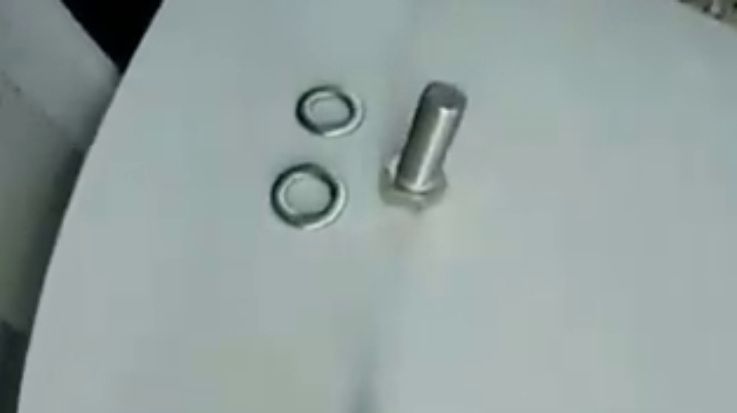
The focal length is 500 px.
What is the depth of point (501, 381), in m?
0.211
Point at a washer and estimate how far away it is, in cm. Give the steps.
Position in the image: (303, 174)
Edge pixels: (279, 174), (334, 220)
Size in the image = √((334 - 279)² + (220 - 174)²) = 72 px
Actual size ≈ 3.6 cm
Distance = focal length · actual size / size in the image = 500 · 3.6 / 72 = 25.0 cm
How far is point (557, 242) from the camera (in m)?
0.246
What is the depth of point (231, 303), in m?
0.211
